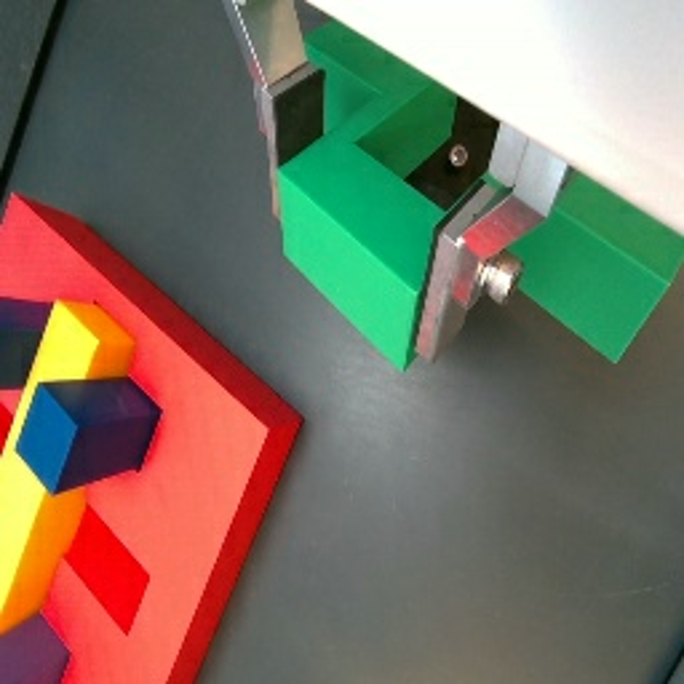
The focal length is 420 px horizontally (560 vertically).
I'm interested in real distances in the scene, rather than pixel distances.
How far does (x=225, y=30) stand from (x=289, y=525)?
26.9 cm

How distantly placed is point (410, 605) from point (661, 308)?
188 millimetres

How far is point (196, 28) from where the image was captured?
313 millimetres

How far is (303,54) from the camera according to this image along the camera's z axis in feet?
0.482

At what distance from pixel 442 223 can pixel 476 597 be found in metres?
0.196

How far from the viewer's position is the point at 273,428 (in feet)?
0.769

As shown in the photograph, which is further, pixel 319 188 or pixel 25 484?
pixel 25 484

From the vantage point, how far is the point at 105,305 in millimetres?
263

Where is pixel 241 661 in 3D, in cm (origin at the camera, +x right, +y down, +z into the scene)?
(-6.4, 16.4, 28.6)

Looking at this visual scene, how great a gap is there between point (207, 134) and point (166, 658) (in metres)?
0.262

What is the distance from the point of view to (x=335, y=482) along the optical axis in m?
0.271

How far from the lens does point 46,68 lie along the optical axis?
0.358 m

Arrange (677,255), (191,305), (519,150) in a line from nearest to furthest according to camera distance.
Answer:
1. (519,150)
2. (677,255)
3. (191,305)

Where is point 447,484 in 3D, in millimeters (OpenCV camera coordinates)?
(68, 63, 250)

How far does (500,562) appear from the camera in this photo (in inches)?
9.44

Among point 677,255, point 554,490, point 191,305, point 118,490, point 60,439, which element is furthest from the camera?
point 191,305

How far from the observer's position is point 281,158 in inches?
6.18

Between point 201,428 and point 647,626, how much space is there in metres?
0.253

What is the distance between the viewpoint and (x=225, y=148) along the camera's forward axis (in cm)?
30.2

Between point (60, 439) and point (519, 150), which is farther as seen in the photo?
point (60, 439)

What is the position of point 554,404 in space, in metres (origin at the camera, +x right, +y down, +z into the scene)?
(0.124, 0.025, 0.234)

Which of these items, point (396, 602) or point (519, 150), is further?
point (396, 602)

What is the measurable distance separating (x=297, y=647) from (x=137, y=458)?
5.47 inches
